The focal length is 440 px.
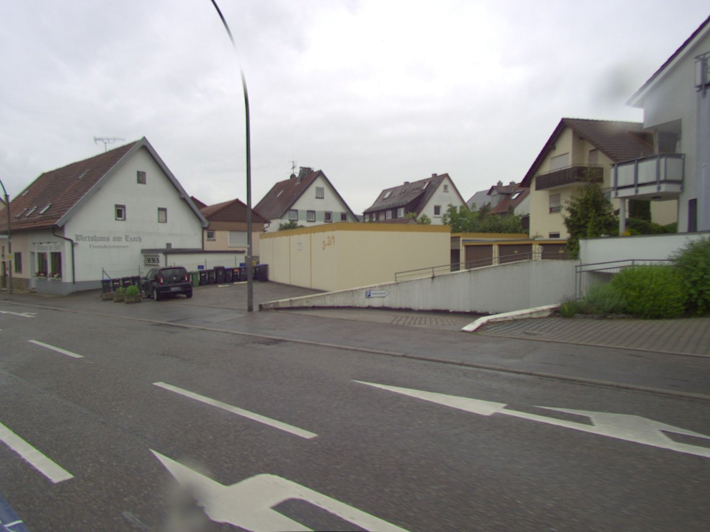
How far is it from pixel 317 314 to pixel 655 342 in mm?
8005

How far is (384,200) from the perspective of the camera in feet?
194

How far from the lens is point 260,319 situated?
39.8ft

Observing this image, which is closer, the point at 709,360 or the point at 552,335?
the point at 709,360

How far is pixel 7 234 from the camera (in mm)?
34471

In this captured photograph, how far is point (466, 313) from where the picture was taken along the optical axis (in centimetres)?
1735

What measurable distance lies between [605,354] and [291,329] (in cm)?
632

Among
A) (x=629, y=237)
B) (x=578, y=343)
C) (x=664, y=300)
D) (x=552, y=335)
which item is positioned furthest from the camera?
(x=629, y=237)

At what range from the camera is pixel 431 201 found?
4916 cm

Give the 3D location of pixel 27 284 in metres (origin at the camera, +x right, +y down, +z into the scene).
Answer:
(-24.19, 1.32, 31.32)

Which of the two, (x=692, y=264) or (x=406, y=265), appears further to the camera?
(x=406, y=265)

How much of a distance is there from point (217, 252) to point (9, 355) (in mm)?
24629

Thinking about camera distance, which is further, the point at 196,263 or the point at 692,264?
the point at 196,263

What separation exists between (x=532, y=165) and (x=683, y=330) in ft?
93.1

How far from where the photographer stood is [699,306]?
11.8 m

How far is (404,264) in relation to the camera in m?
20.1

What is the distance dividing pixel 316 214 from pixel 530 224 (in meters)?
20.7

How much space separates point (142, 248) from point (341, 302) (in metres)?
21.9

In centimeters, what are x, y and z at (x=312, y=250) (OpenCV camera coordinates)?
(-207, -74, 2112)

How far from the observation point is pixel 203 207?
136ft

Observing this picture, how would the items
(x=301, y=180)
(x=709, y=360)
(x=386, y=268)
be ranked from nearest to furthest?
(x=709, y=360) → (x=386, y=268) → (x=301, y=180)

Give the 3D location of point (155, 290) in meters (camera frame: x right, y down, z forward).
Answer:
(-8.76, 1.05, 18.88)

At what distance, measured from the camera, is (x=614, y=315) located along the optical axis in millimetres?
11313
